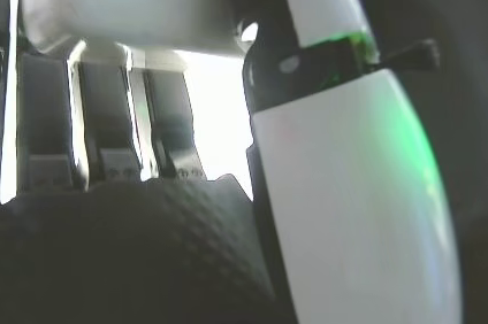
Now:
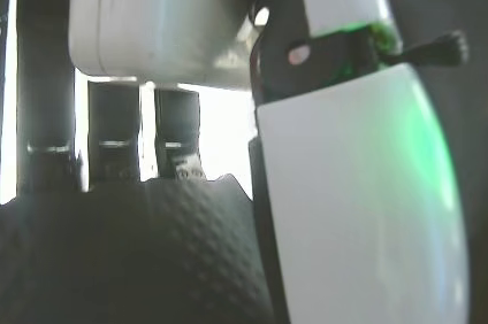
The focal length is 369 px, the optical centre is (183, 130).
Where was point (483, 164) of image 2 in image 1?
out of view
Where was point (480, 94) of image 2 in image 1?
out of view
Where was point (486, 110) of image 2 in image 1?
out of view
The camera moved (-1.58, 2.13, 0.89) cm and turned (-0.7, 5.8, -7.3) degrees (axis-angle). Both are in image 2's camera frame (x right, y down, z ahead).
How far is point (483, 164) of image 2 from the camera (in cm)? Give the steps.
Match in image 1: out of view, so can't triangulate
Estimated depth ≈ 61.4 cm
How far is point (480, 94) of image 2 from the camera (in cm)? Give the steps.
Match in image 1: out of view, so can't triangulate
Estimated depth ≈ 60.6 cm
